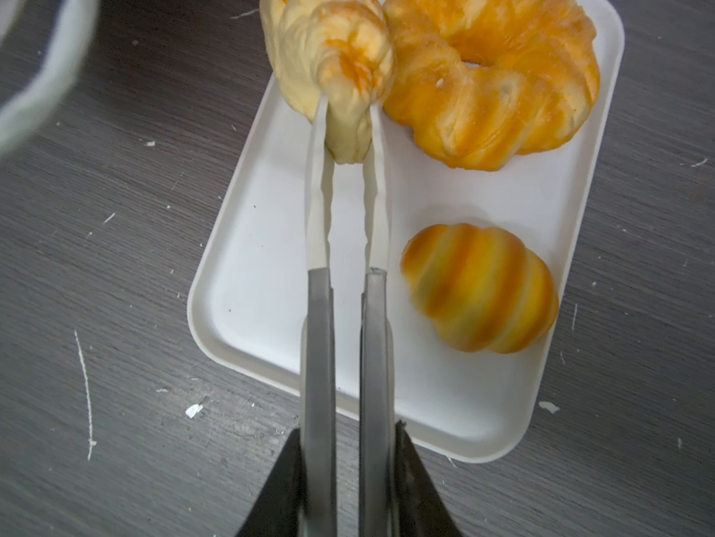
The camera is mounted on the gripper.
Tell me the distance from the viewpoint to the point at (565, 380). In centimeters, please. Format: JSON
Answer:
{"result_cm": 20}
closer to camera: the point at (526, 117) or the point at (608, 319)? Format: JSON
Answer:
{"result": "point at (526, 117)"}
Find the distance between the point at (172, 419) and the camera. In centimeters, please. Format: JSON
Answer:
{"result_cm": 19}
